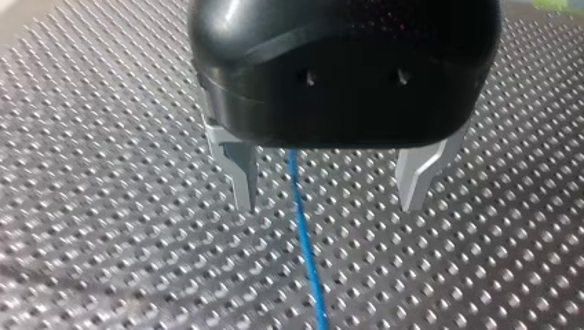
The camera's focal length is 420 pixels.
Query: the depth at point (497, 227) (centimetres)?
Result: 33.5 centimetres
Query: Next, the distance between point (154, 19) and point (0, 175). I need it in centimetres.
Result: 27.7 centimetres
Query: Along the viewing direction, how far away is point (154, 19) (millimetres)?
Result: 527 millimetres
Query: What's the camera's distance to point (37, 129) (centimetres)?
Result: 37.9 centimetres
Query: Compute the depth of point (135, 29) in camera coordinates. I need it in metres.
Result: 0.508 metres
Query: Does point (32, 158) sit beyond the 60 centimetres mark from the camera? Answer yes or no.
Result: no
